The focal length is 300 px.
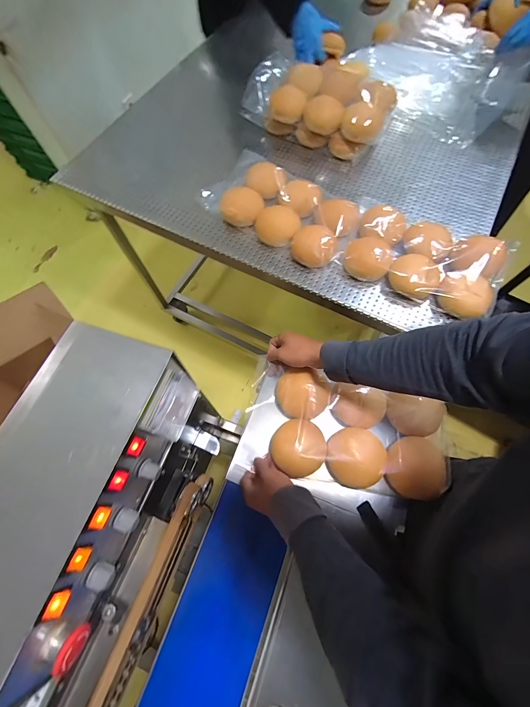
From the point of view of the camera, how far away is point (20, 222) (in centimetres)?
195.9

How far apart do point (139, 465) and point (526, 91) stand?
52.79 inches

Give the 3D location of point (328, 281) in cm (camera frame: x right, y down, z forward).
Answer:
(13.6, -15.5, 64.0)

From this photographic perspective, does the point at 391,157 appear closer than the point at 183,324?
Yes

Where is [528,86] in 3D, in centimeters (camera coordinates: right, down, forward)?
(73.9, -74.8, 83.9)

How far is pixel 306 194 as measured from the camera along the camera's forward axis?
0.699 metres

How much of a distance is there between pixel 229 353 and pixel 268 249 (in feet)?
2.837

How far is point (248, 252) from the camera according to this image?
67.7 cm

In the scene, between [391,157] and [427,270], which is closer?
[427,270]

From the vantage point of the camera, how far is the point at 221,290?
158.9 cm

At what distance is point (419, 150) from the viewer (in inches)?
31.22

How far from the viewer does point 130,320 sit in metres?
1.515

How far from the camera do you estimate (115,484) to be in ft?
1.064

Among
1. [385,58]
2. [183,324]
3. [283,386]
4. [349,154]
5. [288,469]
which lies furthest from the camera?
[183,324]

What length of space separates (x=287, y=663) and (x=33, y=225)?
102.13 inches

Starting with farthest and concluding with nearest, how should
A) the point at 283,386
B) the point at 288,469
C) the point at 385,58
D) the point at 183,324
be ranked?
1. the point at 183,324
2. the point at 385,58
3. the point at 283,386
4. the point at 288,469

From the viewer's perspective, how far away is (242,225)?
70.2cm

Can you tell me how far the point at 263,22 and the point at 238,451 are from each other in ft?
4.052

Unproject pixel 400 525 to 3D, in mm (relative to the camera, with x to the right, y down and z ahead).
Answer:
(231, 293, 509)

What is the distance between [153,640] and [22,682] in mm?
1122

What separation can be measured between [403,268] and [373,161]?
13.80 inches

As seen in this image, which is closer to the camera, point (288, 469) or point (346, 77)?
point (288, 469)

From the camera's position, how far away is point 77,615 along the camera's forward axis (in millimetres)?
314
